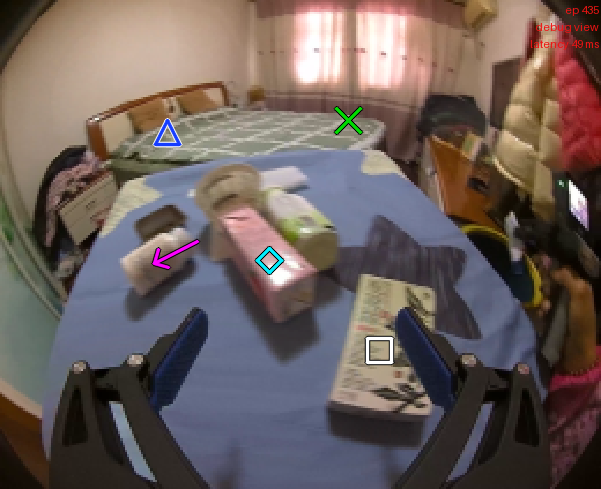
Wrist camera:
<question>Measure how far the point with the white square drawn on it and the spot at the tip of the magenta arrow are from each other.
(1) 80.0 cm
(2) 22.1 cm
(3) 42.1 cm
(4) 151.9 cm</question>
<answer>(2)</answer>
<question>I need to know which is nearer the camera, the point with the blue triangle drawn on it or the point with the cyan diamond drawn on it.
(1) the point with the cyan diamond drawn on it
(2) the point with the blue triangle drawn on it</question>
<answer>(1)</answer>
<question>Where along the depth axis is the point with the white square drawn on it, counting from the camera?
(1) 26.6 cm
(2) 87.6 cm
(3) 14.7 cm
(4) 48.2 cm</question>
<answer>(3)</answer>
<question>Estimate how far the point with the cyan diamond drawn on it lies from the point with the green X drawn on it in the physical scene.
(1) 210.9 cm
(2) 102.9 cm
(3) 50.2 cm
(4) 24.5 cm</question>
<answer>(1)</answer>
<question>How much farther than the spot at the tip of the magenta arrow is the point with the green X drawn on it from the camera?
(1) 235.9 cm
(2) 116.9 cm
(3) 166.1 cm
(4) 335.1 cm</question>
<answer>(3)</answer>
